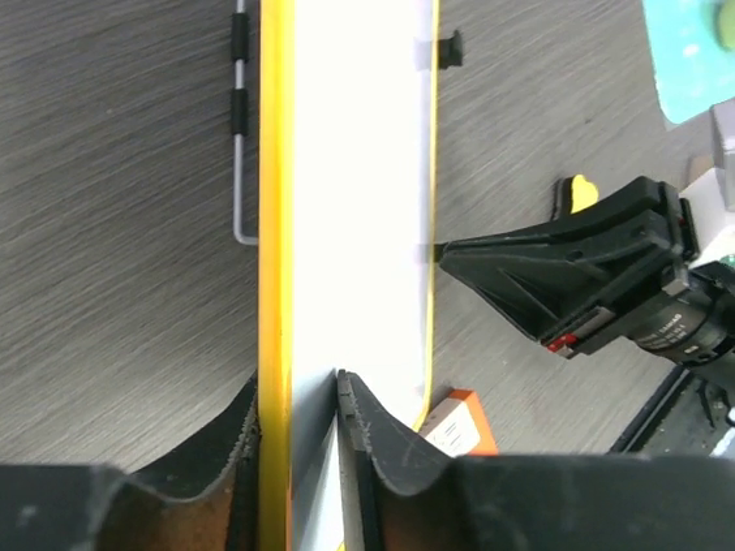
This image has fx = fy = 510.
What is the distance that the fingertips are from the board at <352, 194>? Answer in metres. My estimate: 0.059m.
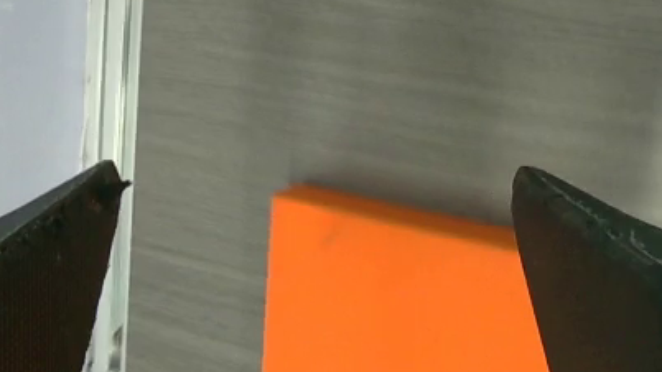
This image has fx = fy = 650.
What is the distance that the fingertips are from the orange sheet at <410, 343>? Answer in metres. My estimate: 0.105m.
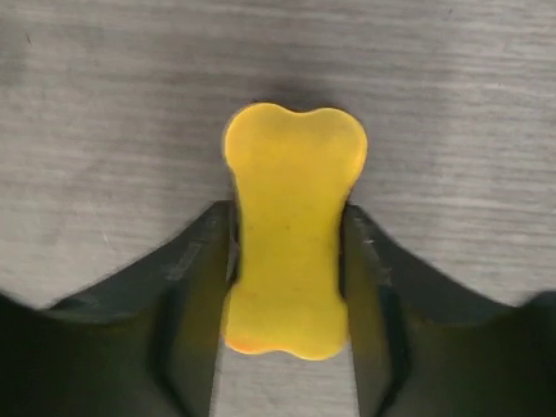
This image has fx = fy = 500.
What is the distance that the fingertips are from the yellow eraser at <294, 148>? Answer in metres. My estimate: 0.027m.
